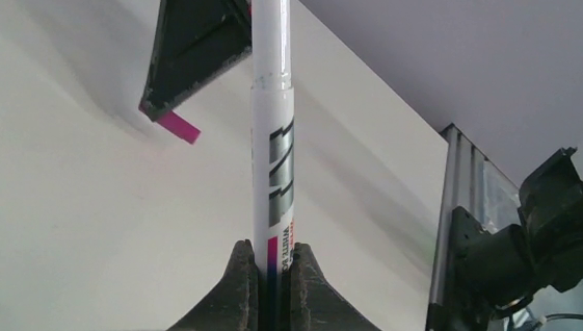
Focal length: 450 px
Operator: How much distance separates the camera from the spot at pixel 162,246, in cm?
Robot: around 25.6 centimetres
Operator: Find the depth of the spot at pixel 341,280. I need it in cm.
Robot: around 33.1 centimetres
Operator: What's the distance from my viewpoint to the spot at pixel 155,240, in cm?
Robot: around 25.4 centimetres
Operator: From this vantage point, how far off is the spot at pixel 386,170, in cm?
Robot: around 48.0 centimetres
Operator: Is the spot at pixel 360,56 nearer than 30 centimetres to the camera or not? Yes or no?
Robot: no
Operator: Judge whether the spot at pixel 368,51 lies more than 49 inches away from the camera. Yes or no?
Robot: no
